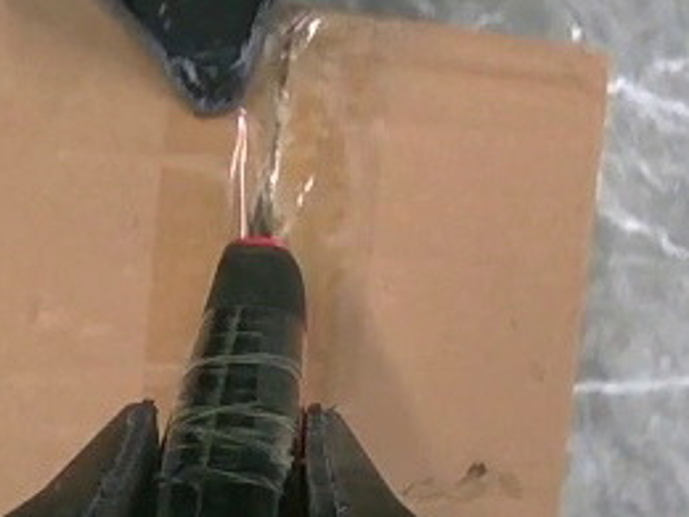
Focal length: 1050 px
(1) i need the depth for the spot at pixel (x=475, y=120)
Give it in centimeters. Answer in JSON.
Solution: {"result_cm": 25.2}
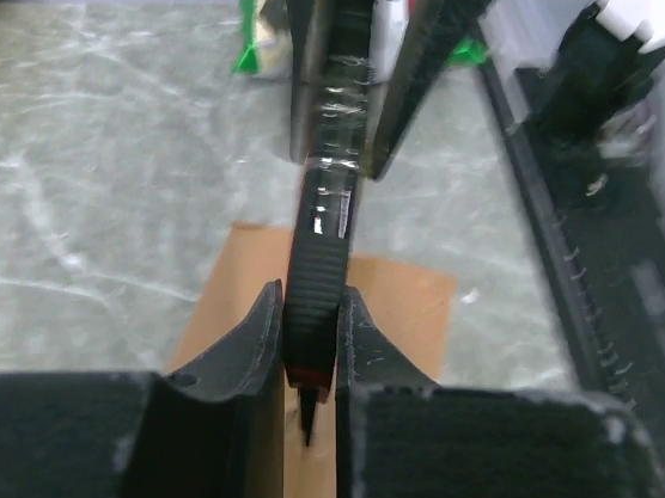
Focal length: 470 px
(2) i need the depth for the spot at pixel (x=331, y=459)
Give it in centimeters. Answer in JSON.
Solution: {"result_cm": 26.9}
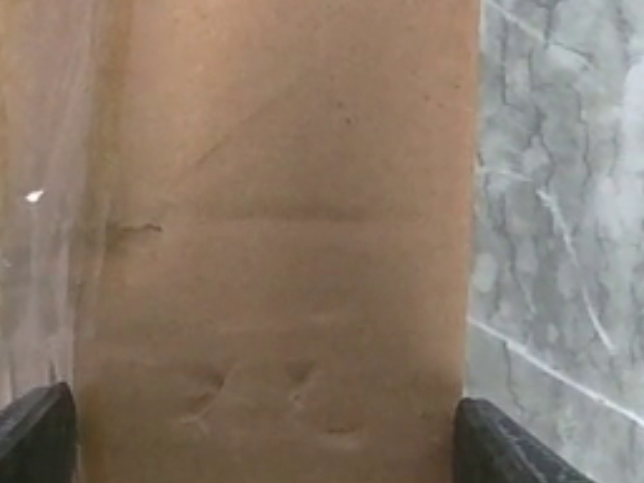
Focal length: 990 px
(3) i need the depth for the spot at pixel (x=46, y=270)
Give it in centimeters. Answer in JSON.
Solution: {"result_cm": 15.0}
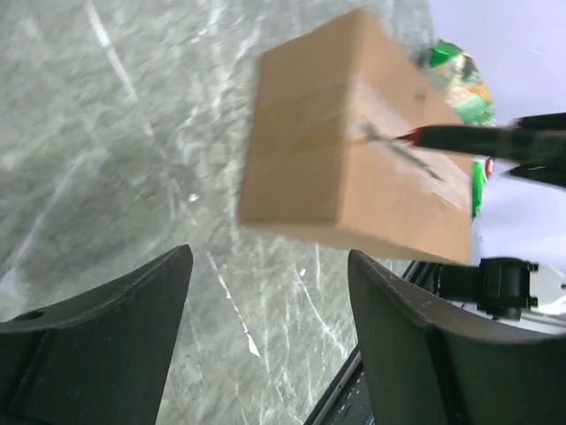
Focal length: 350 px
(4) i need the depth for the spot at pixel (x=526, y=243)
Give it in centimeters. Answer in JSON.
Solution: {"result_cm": 75.9}
